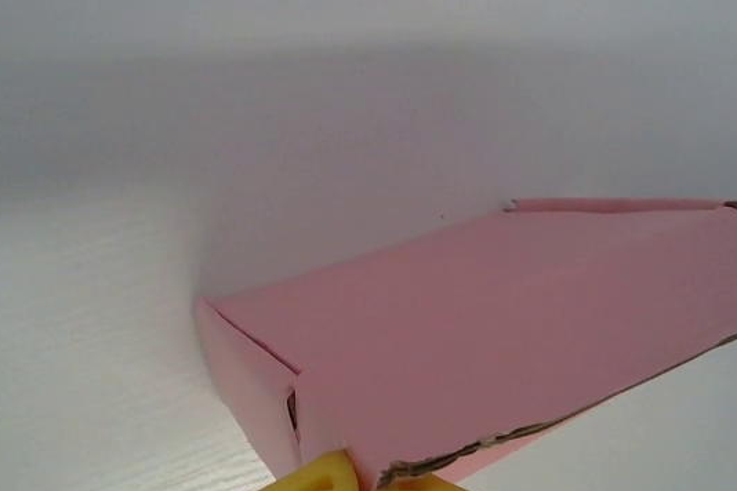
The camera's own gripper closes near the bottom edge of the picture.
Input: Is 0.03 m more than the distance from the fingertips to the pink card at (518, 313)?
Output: no
